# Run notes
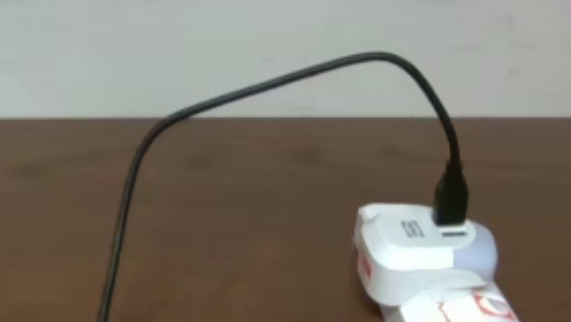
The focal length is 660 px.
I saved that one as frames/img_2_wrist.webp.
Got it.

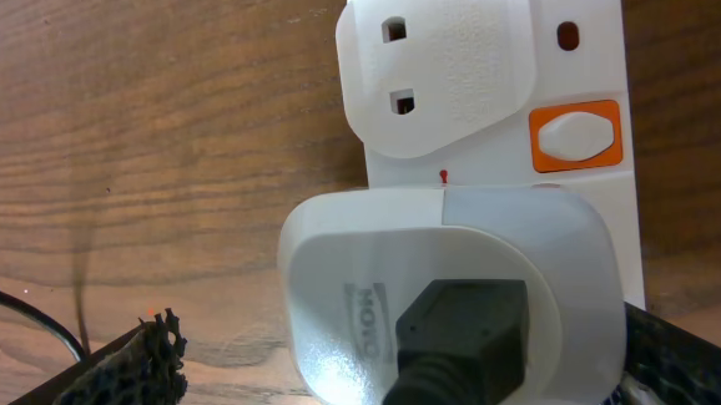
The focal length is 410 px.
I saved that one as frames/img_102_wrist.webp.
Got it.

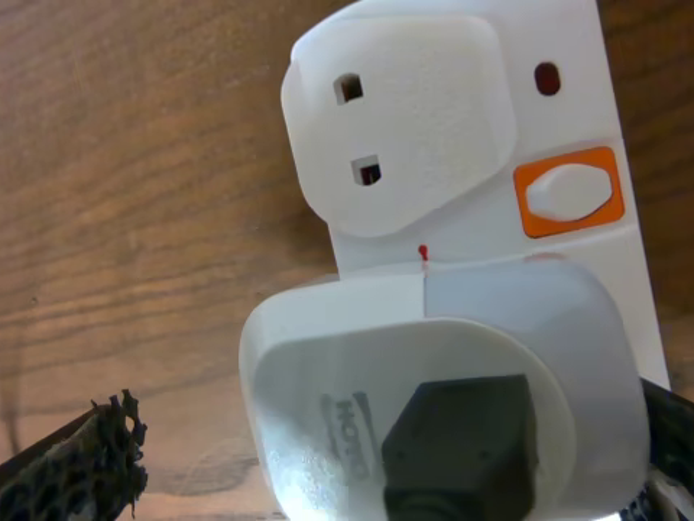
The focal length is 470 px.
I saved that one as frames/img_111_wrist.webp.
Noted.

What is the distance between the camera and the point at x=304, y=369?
Roughly 0.083 meters from the viewpoint.

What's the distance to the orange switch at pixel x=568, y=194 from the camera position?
The depth is 0.097 meters.

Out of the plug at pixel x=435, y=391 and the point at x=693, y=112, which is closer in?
The plug at pixel x=435, y=391, I think.

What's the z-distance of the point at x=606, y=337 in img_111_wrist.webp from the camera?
0.071 meters, roughly.

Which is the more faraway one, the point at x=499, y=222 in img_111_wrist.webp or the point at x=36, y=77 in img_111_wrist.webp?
The farther one is the point at x=36, y=77 in img_111_wrist.webp.

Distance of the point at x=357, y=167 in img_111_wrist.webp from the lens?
It's 0.108 meters away.

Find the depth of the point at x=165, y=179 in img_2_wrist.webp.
Roughly 0.509 meters from the viewpoint.

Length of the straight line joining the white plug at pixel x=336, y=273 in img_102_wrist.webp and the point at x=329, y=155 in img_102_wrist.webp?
About 0.069 meters.

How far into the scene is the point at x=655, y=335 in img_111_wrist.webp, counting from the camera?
0.100 meters or so.

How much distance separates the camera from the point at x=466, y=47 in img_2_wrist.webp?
0.631 meters.

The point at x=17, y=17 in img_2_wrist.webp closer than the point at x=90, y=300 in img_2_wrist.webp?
no

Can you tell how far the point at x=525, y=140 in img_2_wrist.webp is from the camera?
About 0.609 meters from the camera.

